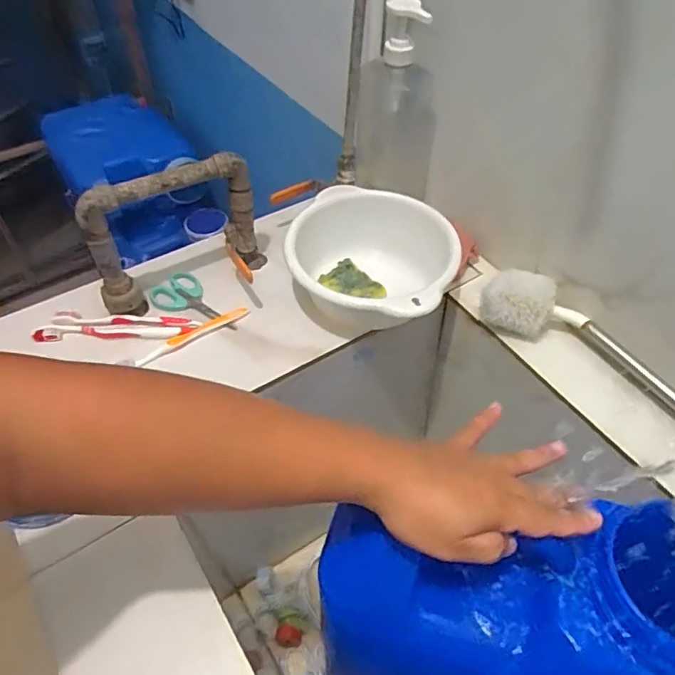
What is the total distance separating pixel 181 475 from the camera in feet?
1.036

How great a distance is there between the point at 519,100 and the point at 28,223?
5.474ft

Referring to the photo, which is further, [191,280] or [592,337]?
[191,280]

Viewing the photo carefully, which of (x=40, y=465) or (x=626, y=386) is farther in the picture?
(x=626, y=386)

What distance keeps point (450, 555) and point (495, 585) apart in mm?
95

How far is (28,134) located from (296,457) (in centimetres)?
170.5

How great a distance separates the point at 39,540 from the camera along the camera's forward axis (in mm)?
509

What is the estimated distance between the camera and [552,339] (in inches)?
26.06

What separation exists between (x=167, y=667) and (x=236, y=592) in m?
0.445

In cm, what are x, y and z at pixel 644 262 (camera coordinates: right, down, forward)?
(30.9, -7.6, 55.6)

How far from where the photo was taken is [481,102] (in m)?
0.660

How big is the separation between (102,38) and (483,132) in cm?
169.2

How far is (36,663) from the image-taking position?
972 mm

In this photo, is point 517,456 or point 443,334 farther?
point 443,334

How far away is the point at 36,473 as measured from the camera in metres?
0.284

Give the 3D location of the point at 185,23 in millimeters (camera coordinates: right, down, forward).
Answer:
(-407, -840, 1477)

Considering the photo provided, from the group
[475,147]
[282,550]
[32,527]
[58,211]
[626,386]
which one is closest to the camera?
[32,527]

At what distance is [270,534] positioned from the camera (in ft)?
2.963

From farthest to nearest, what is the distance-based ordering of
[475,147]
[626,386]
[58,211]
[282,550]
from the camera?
[58,211] > [282,550] > [475,147] > [626,386]

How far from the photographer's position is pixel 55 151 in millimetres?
1573

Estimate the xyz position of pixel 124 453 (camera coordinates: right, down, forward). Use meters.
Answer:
(-0.116, 0.063, 0.300)

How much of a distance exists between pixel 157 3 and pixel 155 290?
3.678 ft

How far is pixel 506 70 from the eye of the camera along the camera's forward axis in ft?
2.055
